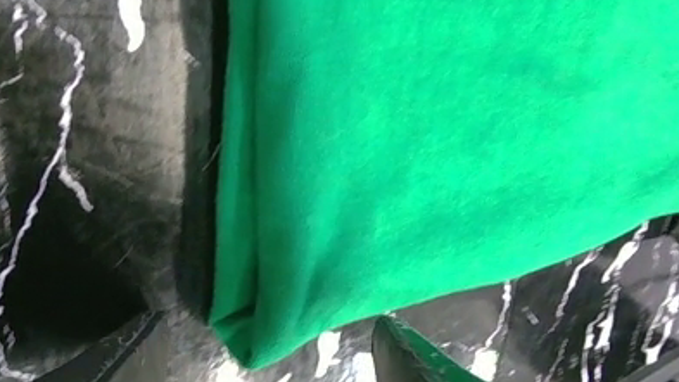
[request] If the gripper moves 1.1 inches in the direction it points, is it still short of the green cloth near (500, 35), or not?
[reply] yes
[request] If I wanted my jaws lined up with the green cloth near (500, 35), how far would I slide sideways?
[reply] Maybe 2.2 inches right.
